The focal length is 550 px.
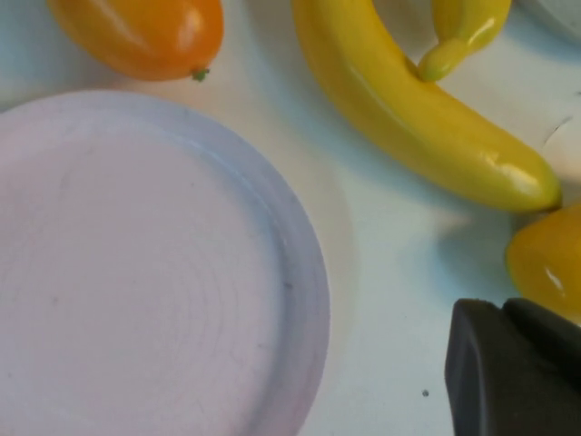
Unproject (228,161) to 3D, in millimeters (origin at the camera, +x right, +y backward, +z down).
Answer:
(-28, -262, -33)

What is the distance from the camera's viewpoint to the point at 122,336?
9.80 inches

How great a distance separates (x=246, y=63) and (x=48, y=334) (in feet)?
0.516

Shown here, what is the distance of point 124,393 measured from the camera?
248mm

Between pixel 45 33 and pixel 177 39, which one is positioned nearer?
pixel 177 39

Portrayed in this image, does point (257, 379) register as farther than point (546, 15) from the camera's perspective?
No

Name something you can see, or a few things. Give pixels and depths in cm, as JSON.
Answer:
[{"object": "orange fruit", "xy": [141, 33], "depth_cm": 21.8}]

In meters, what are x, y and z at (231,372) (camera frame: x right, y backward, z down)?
(-0.026, -0.259, 0.067)

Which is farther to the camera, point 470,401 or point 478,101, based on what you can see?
point 478,101

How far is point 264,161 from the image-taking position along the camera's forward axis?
0.257 m

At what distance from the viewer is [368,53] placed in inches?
9.94

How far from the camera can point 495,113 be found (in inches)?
12.01

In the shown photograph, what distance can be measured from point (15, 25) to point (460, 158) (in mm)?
213

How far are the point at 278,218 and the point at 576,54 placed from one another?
0.202 meters

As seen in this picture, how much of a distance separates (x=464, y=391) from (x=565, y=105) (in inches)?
11.27

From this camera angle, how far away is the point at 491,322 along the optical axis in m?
0.100

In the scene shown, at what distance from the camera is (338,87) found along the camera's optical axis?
0.258 meters

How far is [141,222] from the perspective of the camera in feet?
0.833
